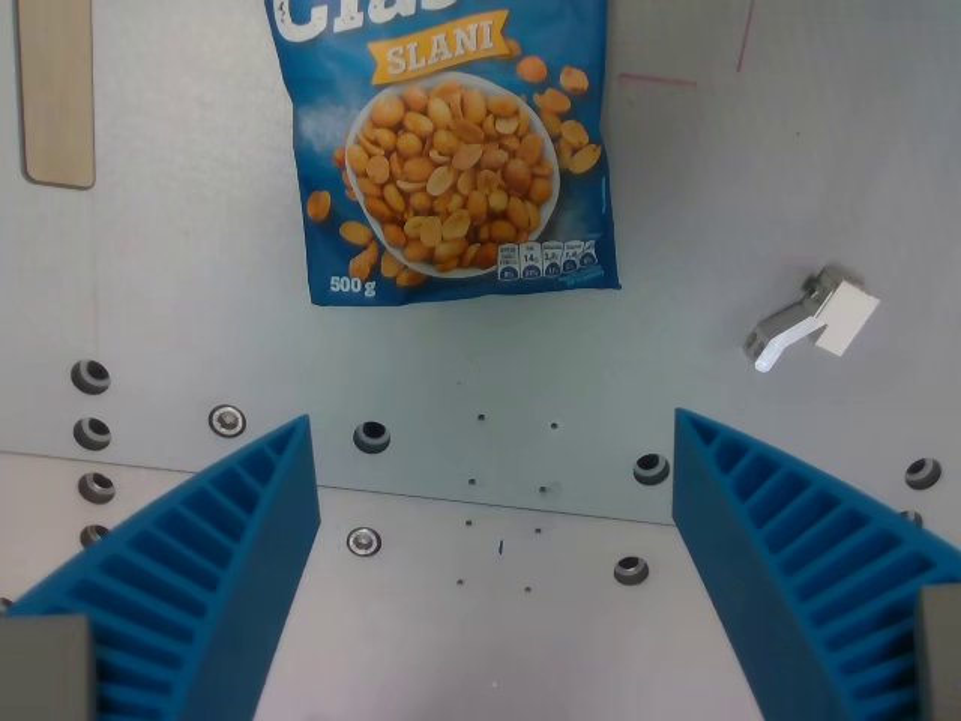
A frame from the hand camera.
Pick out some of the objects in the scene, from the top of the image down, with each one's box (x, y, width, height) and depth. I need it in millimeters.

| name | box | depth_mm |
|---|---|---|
| blue peanut bag | [266, 0, 353, 306] | 363 |
| wooden board | [17, 0, 78, 189] | 379 |
| metal bracket | [743, 266, 137, 107] | 403 |

